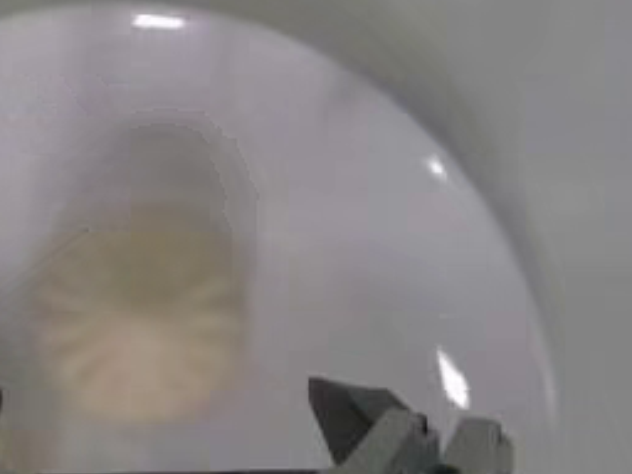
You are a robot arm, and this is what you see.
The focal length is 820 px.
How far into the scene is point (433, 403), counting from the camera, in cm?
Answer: Roughly 33.3 cm from the viewpoint.
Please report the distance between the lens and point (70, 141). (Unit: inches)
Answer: About 11.6 in from the camera.
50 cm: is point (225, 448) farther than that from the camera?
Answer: no
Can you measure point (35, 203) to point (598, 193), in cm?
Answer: It comes to 23.5 cm.
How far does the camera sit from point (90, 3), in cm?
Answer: It's 29.1 cm away.
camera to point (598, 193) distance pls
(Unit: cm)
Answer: Looks like 37.5 cm.
